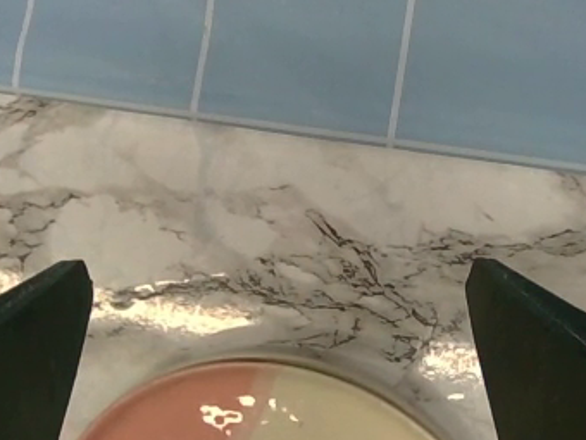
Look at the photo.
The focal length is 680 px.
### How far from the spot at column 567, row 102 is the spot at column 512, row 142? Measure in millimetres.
26 mm.

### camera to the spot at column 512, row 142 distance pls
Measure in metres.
0.264 m.

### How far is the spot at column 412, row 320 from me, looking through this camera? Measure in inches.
11.3 in.

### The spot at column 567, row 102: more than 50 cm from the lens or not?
No.

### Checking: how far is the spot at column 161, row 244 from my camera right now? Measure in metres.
0.303 m.

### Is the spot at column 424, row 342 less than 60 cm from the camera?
Yes.

